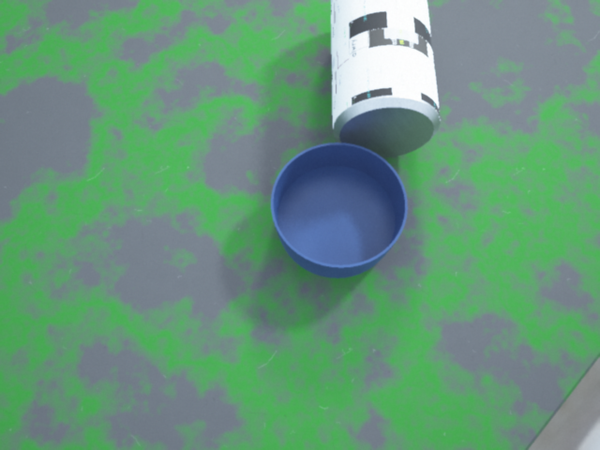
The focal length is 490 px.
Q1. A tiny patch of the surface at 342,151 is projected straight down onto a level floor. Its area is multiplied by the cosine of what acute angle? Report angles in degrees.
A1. 87

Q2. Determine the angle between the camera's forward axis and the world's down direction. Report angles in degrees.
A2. 22

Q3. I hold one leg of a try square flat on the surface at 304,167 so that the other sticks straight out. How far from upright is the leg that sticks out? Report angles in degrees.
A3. 85

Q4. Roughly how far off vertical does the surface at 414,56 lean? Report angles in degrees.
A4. 64

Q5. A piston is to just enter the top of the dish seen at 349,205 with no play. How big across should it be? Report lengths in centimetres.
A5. 7.8

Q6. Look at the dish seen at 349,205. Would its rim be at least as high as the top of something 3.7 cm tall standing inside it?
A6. No.

